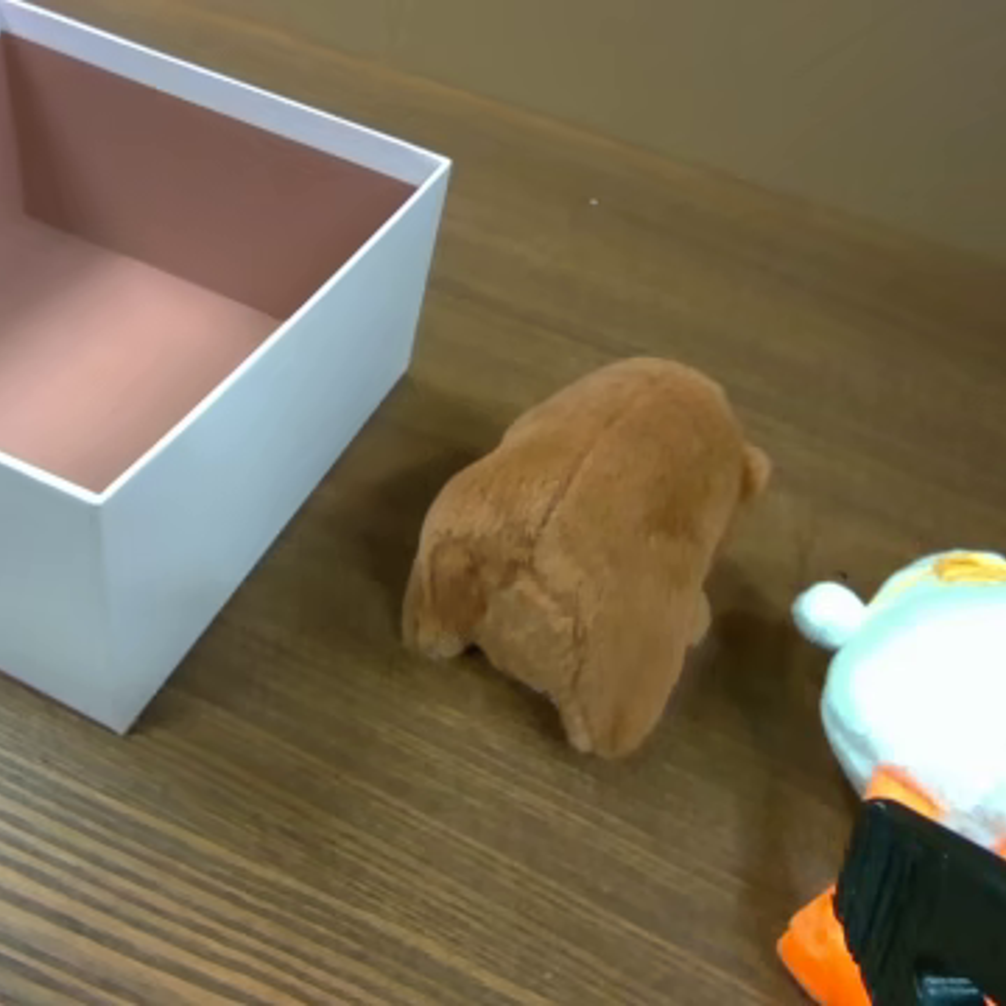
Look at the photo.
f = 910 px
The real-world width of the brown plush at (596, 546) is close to 7.6 cm.
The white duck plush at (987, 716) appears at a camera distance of 22.2 cm.
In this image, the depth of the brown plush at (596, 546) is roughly 22.4 cm.
